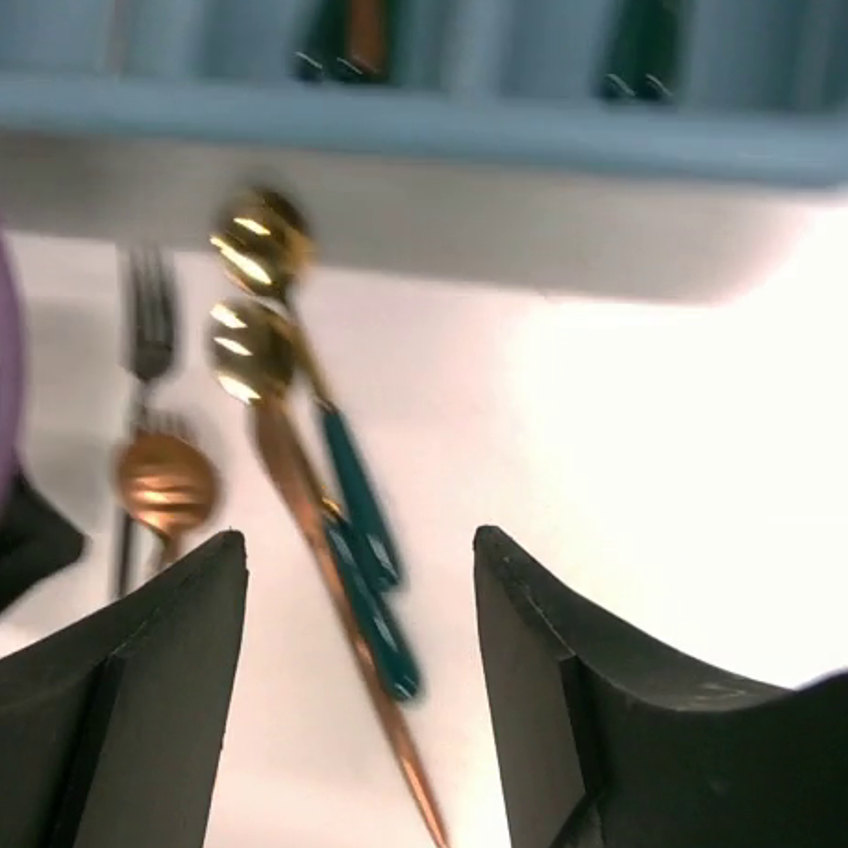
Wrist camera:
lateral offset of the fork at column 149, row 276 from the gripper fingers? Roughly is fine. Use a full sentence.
Relative to the jaws, the side-to-side position of the fork at column 149, row 276 is 10 centimetres to the left.

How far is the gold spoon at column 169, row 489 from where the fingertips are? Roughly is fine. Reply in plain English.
Straight-line range from the fingertips to the gold spoon at column 169, row 489: 19 centimetres.

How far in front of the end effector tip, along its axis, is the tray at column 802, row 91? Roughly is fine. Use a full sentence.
The tray at column 802, row 91 lies ahead of the gripper tips, along the gripper axis, by 16 centimetres.

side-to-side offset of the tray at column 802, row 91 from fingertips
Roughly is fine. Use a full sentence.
Taken left-right from the claw, the tray at column 802, row 91 is located 14 centimetres to the right.

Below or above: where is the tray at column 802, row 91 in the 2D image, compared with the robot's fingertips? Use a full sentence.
The tray at column 802, row 91 appears above the robot's fingertips in the 2D image.

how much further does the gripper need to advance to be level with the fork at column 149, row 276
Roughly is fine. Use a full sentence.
Counting only the direction the gripper points, the fork at column 149, row 276 is ahead of the jaw tips by 20 centimetres.

